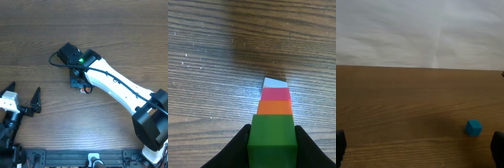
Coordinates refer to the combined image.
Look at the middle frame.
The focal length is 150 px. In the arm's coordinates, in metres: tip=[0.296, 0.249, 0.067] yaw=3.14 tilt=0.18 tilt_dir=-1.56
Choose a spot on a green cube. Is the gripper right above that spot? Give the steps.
Green cube: at (272, 128)
Where the gripper would land: (274, 132)
Offset right in the image ≈ -0.001 m
Offset up in the image ≈ 0.011 m
Image right, in the arm's axes = (cos(yaw), sin(yaw)) = (cos(3.14), sin(3.14)) = (-1.000, 0.002)
Image up, in the arm's axes = (-sin(yaw), cos(yaw)) = (-0.002, -1.000)
Move = offset right · image right + offset up · image up = -0.001 · (-1.000, 0.002) + 0.011 · (-0.002, -1.000) = (0.001, -0.011) m
Target = tip + move = (0.296, 0.249) + (0.001, -0.011) = (0.297, 0.238) m
Length of the move = √(0.001² + (-0.011)²) = 0.011 m
Lined up (within 0.02 m)? 0.011 < 0.02, so yes
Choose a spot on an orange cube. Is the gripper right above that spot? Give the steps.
Orange cube: at (274, 107)
Where the gripper would land: (274, 132)
Offset right in the image ≈ 0.000 m
Offset up in the image ≈ 0.013 m
Image right, in the arm's axes = (cos(yaw), sin(yaw)) = (cos(3.14), sin(3.14)) = (-1.000, 0.002)
Image up, in the arm's axes = (-sin(yaw), cos(yaw)) = (-0.002, -1.000)
Move = offset right · image right + offset up · image up = 0.000 · (-1.000, 0.002) + 0.013 · (-0.002, -1.000) = (0.000, -0.013) m
Target = tip + move = (0.296, 0.249) + (0.000, -0.013) = (0.296, 0.236) m
Length of the move = √(0.000² + (-0.013)²) = 0.013 m
Lined up (within 0.02 m)? 0.013 < 0.02, so yes
